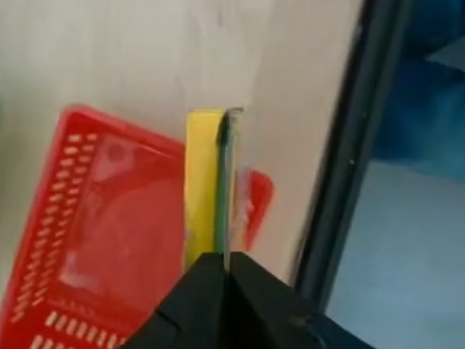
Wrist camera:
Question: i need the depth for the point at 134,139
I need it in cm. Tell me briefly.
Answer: Estimated at 27.2 centimeters.

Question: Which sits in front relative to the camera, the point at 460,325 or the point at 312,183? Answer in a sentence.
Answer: The point at 312,183 is closer.

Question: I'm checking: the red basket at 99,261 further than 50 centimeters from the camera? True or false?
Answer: False

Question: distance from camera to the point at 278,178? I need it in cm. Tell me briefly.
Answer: Estimated at 29.9 centimeters.

